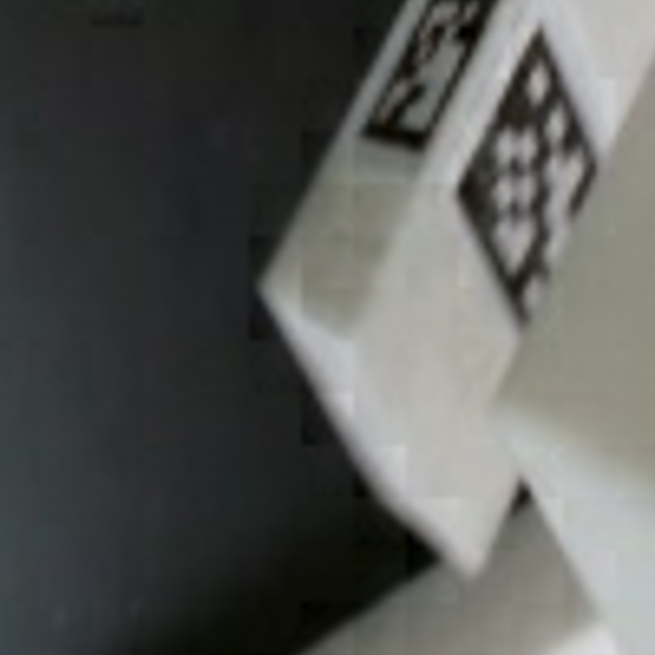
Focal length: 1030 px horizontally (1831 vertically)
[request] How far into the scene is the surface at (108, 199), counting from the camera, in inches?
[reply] 8.2 in.
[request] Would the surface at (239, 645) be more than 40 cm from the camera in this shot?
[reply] no
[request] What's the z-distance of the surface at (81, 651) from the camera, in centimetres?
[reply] The camera is 23.4 cm from the surface at (81, 651).
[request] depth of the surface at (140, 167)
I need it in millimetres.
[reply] Approximately 207 mm.
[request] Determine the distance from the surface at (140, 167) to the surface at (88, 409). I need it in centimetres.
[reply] My estimate is 3.3 cm.
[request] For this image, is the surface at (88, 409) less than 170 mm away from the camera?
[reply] no
